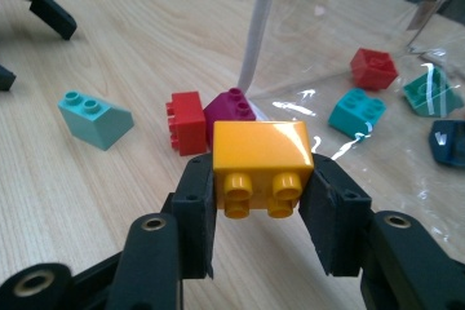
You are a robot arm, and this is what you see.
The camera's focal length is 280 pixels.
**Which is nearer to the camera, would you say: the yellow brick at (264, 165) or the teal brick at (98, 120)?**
yellow brick

